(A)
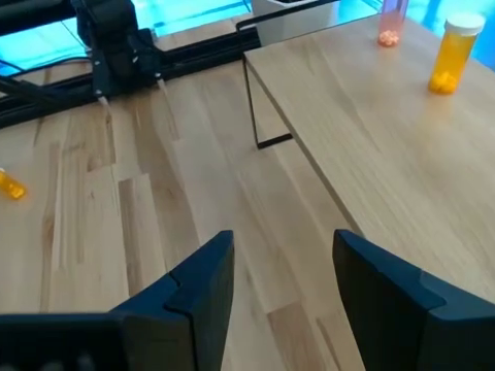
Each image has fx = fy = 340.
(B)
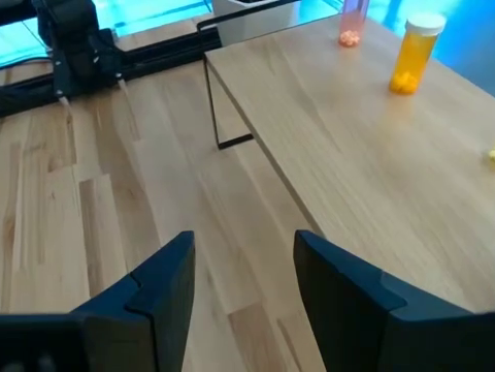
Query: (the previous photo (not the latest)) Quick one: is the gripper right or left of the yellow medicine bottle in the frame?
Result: Left.
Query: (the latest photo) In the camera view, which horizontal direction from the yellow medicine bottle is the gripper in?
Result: Left.
